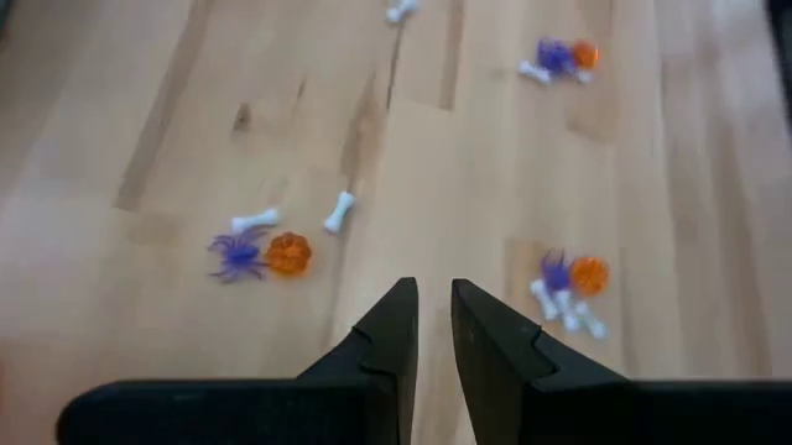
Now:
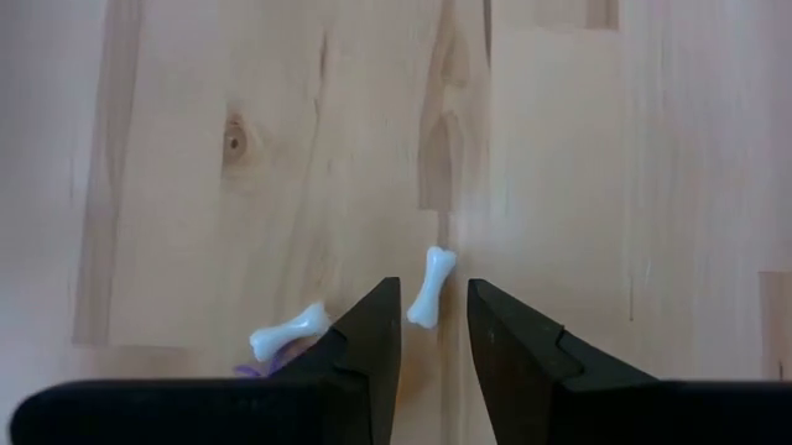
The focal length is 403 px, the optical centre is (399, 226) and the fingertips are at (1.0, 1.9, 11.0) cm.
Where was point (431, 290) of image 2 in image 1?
[340, 213]
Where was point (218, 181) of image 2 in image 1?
[228, 136]
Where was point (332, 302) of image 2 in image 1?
[282, 210]
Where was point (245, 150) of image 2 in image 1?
[248, 124]
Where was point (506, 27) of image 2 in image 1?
[399, 99]
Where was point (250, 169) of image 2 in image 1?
[249, 134]
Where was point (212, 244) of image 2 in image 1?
[218, 167]
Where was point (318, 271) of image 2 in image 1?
[278, 193]
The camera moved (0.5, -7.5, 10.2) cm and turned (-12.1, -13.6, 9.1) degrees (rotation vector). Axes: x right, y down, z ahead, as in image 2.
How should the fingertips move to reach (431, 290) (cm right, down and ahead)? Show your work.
Match in image 1: (340, 213)
Lens distortion: small
Without the rotation = (340, 213) rotated by (12.1, 13.6, -9.1) degrees = (428, 128)
Disparity in y = 128 - 290 = -162 px
Pixels from centre = 128 - 226 = -98 px
Depth = (focal length · move down - pixels from centre · move ahead) / disparity = (403 · (-7.5) - (-98) · 10.2) / (-162) = (-3022.5 - (-999.6)) / (-162) = -2022.9 / (-162) = 12.5 cm
Right of the camera = (x - centre x) · depth / focal length = (431 - 399) · 12.5 / 403 = 1.0 cm
Down from the camera = (y - centre y) · depth / focal length = (290 - 226) · 12.5 / 403 = 2.0 cm
Offset = (right, down, depth) - fingertips = (1.0, 2.0, 12.5) - (1.0, 1.9, 11.0) = (0.0, 0.1, 1.5) cm
Between the fingers? maybe
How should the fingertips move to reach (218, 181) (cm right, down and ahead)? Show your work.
Match in image 1: (228, 136)
Lens distortion: small
Without the rotation = (228, 136) rotated by (12.1, 13.6, -9.1) degrees = (307, 73)
Disparity in y = 73 - 181 = -108 px
Pixels from centre = 73 - 226 = -153 px
Depth = (focal length · move down - pixels from centre · move ahead) / disparity = (403 · (-7.5) - (-153) · 10.2) / (-108) = (-3022.5 - (-1560.6)) / (-108) = -1461.9 / (-108) = 13.5 cm
Right of the camera = (x - centre x) · depth / focal length = (218 - 399) · 13.5 / 403 = -6.1 cm
Down from the camera = (y - centre y) · depth / focal length = (181 - 226) · 13.5 / 403 = -1.5 cm
Offset = (right, down, depth) - fingertips = (-6.1, -1.5, 13.5) - (1.0, 1.9, 11.0) = (-7.1, -3.4, 2.5) cm
Between the fingers? no
